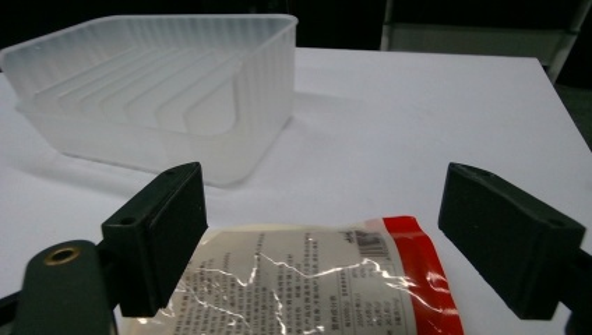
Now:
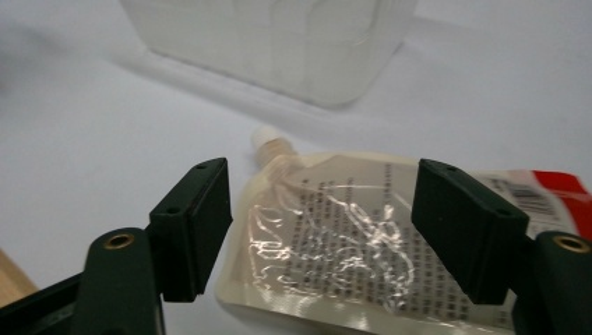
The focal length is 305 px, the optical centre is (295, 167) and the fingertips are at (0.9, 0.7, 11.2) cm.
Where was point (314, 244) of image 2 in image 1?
[197, 322]
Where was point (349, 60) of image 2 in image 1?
[227, 148]
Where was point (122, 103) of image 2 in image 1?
[26, 210]
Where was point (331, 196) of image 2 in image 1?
[211, 272]
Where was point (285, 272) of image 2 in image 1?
out of view
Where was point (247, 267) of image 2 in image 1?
out of view
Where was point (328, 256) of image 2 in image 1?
[210, 330]
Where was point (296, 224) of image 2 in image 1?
[182, 304]
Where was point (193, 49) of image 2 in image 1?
[99, 150]
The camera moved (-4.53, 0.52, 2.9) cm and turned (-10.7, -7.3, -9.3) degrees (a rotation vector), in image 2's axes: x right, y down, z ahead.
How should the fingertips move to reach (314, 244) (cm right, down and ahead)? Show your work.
Same point in image 1: (197, 322)
Lens distortion: small
With the camera's turn undone = (197, 322) rotated by (10.7, 7.3, 9.3) degrees = (226, 239)
Shift in x = 226 - 314 = -88 px
Pixels from centre = 226 - 295 = -69 px
Depth = (focal length * move right - pixels from centre * move ahead) / shift = (305 * (-4.53) - (-69) * 2.9) / (-88) = (-1381.65 - (-200.1)) / (-88) = -1181.55 / (-88) = 13.4 cm
Right of the camera = (x - centre x) * depth / focal length = (314 - 295) * 13.4 / 305 = 0.8 cm
Down from the camera = (y - centre y) * depth / focal length = (244 - 167) * 13.4 / 305 = 3.4 cm
Offset = (right, down, depth) - fingertips = (0.8, 3.4, 13.4) - (0.9, 0.7, 11.2) = (-0.1, 2.7, 2.2) cm
Is that point where the fingertips would close? no
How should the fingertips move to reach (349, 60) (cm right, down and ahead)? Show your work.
Same point in image 1: (227, 148)
Lens distortion: small
With the camera's turn undone = (227, 148) rotated by (10.7, 7.3, 9.3) degrees = (274, 83)
Shift in x = 274 - 349 = -75 px
Pixels from centre = 274 - 295 = -21 px
Depth = (focal length * move right - pixels from centre * move ahead) / shift = (305 * (-4.53) - (-21) * 2.9) / (-75) = (-1381.65 - (-60.9)) / (-75) = -1320.75 / (-75) = 17.6 cm
Right of the camera = (x - centre x) * depth / focal length = (349 - 295) * 17.6 / 305 = 3.1 cm
Down from the camera = (y - centre y) * depth / focal length = (60 - 167) * 17.6 / 305 = -6.2 cm
Offset = (right, down, depth) - fingertips = (3.1, -6.2, 17.6) - (0.9, 0.7, 11.2) = (2.2, -6.9, 6.4) cm
Is that point where the fingertips would close? no
